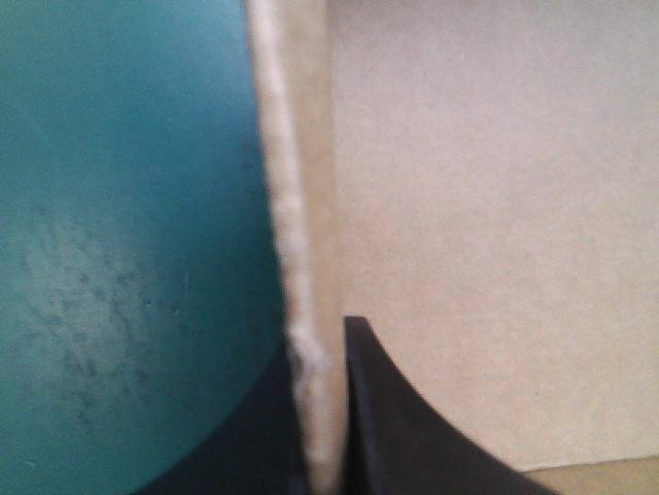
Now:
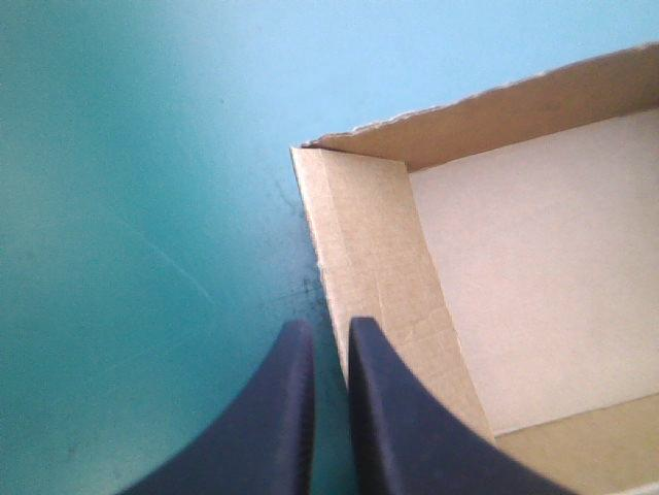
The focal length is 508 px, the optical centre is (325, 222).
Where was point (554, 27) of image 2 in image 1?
out of view
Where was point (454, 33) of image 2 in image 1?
out of view
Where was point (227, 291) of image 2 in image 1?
[68, 140]
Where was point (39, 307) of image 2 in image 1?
out of view
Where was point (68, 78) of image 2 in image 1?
out of view
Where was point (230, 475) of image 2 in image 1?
on the gripper
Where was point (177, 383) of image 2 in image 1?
out of view
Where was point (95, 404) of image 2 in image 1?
out of view
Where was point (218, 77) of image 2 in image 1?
out of view
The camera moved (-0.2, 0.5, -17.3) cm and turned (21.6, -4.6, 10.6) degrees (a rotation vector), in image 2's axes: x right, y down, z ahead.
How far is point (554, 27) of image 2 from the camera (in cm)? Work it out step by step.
Match in image 1: out of view, so can't triangulate
Depth: about 36.9 cm
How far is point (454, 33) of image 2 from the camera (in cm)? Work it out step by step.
Match in image 1: out of view, so can't triangulate
Depth: about 36.7 cm
